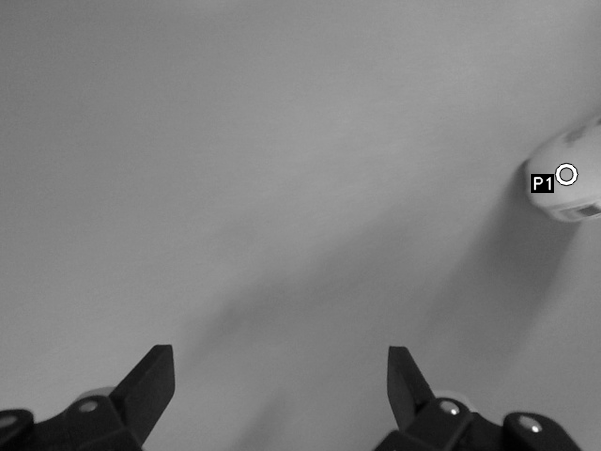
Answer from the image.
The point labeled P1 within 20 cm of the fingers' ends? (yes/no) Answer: no
